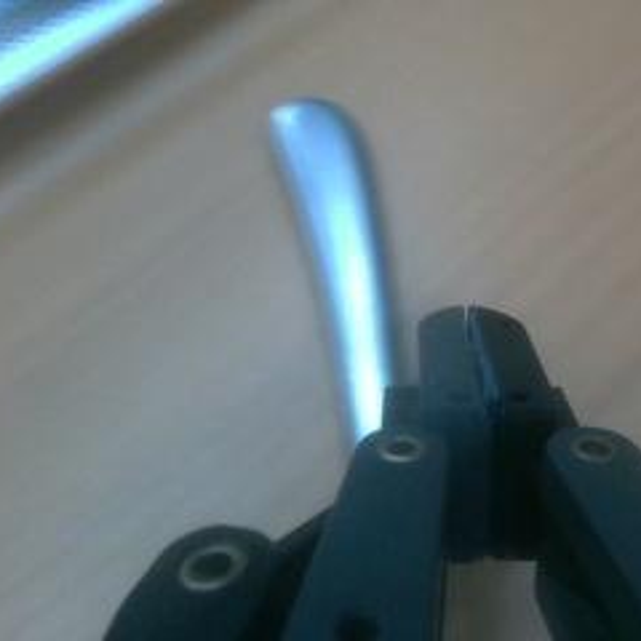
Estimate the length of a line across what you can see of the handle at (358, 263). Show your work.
Physical size ≈ 1.4 cm
Opposite edges: (315, 275), (382, 257)
Size in the image = √((382 − 315)² + (275 − 257)²) = 69 px
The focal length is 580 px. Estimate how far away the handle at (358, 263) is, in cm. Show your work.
Distance = focal length × physical size / size in the image = 580 × 1.4 / 69 = 11.8 cm
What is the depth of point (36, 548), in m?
0.099
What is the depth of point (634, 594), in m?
0.051
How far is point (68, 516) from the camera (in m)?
0.101
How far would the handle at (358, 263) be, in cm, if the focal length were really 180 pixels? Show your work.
Distance = focal length × physical size / size in the image = 180 × 1.4 / 69 = 3.7 cm
